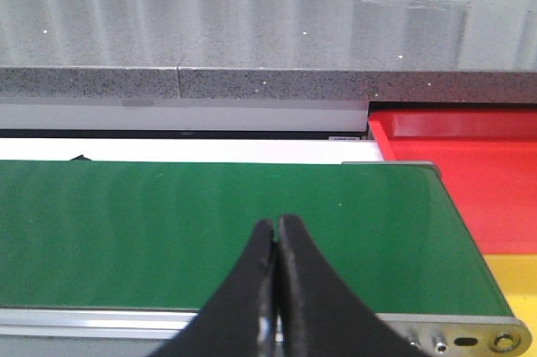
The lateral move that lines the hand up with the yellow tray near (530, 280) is eighteen centimetres right.
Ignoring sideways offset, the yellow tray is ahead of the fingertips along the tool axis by seventeen centimetres.
